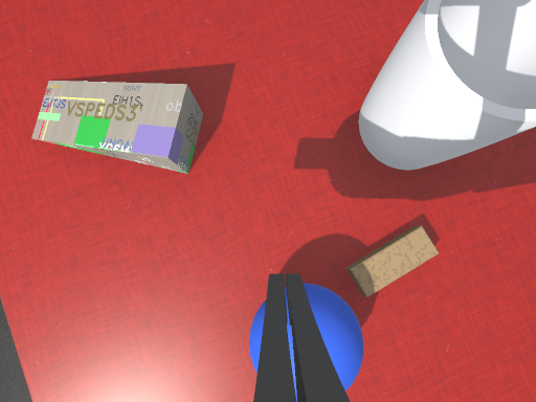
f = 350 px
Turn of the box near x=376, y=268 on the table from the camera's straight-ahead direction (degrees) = 62
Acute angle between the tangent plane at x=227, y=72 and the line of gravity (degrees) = 90
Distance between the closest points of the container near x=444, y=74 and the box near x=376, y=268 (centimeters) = 4
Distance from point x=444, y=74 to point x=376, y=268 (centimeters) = 13
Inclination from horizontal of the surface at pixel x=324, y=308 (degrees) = 49
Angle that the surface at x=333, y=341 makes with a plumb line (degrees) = 66
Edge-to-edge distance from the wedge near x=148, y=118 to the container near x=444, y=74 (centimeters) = 11
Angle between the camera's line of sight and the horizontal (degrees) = 84
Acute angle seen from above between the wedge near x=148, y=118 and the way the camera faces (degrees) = 75
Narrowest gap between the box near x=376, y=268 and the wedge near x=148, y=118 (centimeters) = 13
